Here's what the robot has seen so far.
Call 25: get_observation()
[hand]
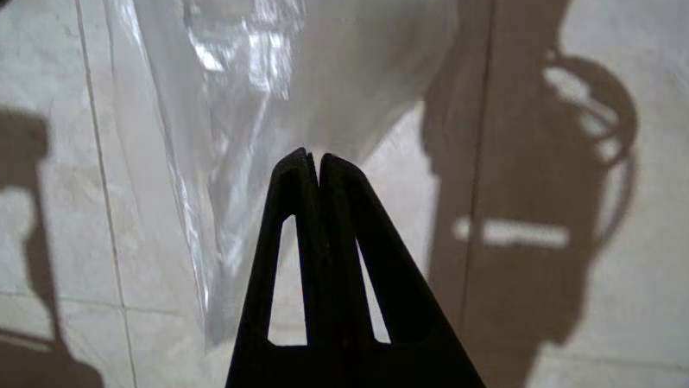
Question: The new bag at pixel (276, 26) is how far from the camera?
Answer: 15.2 inches

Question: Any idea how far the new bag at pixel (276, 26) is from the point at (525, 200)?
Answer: 8.6 inches

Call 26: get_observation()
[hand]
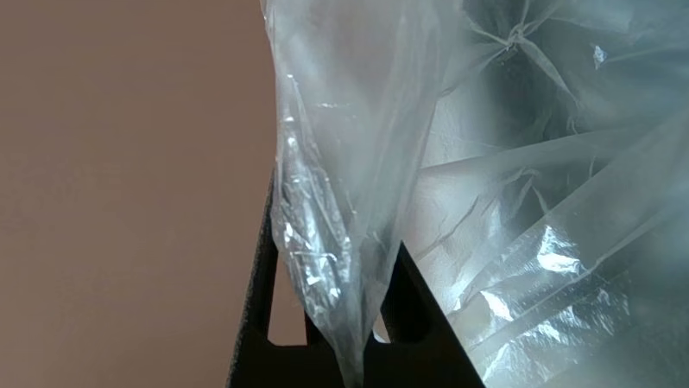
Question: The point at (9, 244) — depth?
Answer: 14.9 inches

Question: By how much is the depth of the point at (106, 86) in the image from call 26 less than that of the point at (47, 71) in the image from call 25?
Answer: 3.1 inches

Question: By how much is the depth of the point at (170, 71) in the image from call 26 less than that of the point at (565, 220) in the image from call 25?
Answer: 3.5 inches

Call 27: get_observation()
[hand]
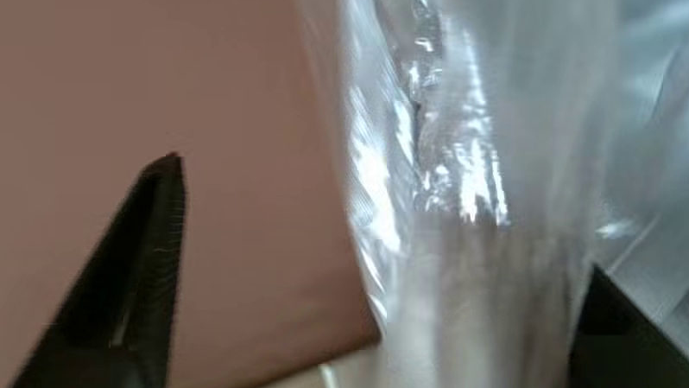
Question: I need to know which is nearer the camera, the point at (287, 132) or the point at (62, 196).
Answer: the point at (62, 196)

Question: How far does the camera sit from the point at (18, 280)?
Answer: 23.9 inches

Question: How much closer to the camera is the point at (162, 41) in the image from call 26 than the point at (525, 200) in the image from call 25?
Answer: 3.7 inches

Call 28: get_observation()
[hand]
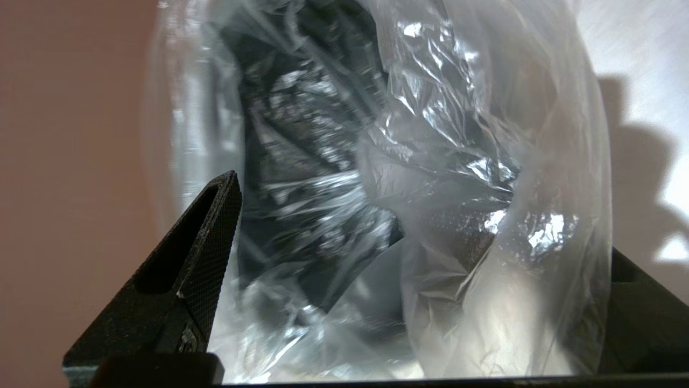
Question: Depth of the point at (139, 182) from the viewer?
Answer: 24.4 inches

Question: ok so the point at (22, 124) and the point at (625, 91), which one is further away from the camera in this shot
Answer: the point at (22, 124)

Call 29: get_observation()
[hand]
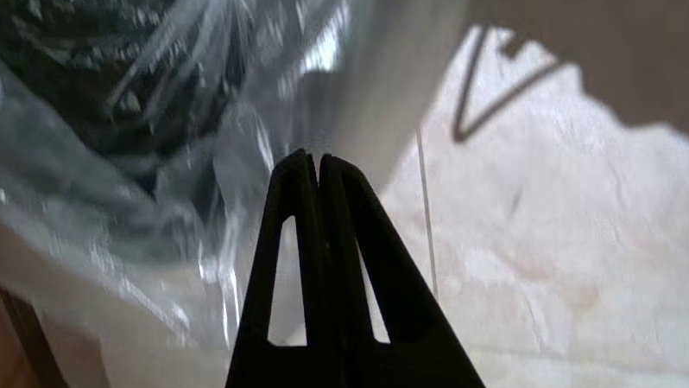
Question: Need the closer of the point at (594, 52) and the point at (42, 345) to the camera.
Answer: the point at (594, 52)

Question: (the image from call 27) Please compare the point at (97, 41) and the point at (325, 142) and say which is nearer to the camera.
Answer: the point at (97, 41)

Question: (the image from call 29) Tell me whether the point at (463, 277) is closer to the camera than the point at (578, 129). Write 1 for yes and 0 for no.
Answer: 0

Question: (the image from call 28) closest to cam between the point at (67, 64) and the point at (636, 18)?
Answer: the point at (636, 18)

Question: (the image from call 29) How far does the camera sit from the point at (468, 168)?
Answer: 18.5 inches

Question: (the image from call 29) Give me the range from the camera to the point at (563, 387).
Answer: 20.6 inches

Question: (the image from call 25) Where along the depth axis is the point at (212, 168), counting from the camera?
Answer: 17.3 inches

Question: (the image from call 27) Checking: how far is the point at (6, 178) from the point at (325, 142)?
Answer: 15.6 inches

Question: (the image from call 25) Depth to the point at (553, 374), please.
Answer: 18.7 inches

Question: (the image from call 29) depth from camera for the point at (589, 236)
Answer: 18.1 inches

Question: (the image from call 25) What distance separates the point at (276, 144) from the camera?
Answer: 16.4 inches

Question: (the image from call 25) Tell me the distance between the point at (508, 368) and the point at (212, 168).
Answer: 11.6 inches

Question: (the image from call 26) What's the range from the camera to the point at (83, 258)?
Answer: 14.8 inches

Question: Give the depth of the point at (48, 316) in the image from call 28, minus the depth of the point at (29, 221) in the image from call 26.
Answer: 6.8 inches

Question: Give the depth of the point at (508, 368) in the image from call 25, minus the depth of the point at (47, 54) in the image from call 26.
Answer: 5.2 inches

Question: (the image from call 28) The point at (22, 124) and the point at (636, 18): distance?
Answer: 29.0 inches

